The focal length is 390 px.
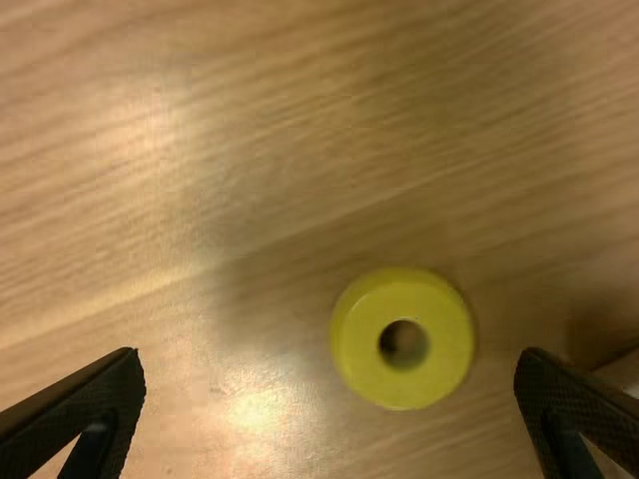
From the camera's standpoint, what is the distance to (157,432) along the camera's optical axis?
0.148 meters

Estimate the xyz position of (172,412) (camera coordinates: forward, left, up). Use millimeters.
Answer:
(147, 57, -67)

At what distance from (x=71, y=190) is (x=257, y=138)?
0.070 m

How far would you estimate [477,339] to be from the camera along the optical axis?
0.145 meters

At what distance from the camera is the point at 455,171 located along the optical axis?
0.460ft

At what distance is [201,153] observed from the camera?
13.9 cm

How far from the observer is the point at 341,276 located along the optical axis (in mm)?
143

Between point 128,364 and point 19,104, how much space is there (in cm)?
11.8

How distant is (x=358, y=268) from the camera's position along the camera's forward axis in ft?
0.469

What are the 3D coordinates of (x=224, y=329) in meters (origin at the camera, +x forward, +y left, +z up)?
(0.145, 0.037, -0.034)

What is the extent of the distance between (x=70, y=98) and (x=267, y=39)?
0.073 metres

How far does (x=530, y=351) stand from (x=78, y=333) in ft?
0.490

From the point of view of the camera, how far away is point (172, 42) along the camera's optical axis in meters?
0.136

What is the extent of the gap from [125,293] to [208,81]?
0.083 metres

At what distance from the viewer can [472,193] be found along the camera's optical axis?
141 mm

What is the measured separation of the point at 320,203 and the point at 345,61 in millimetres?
51

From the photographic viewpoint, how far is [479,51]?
0.137 meters

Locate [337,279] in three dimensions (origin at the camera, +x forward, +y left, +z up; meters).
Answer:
(0.143, -0.005, -0.015)
